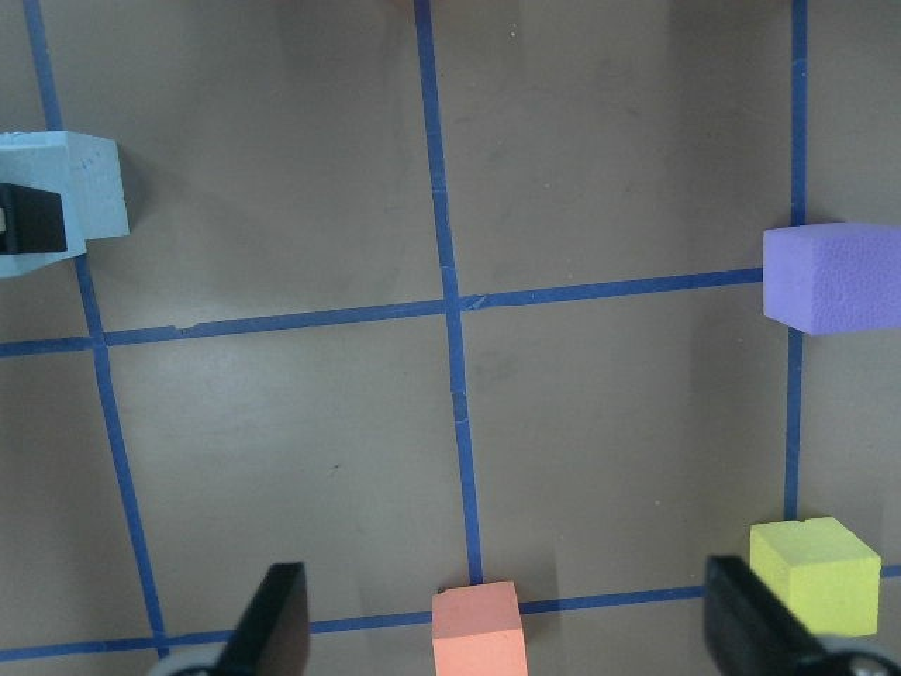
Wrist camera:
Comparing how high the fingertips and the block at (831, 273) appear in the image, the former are lower.
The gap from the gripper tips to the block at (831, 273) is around 31.8 centimeters.
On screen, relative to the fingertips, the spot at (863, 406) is higher.
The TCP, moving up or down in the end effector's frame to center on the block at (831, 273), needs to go 7.0 centimeters up.
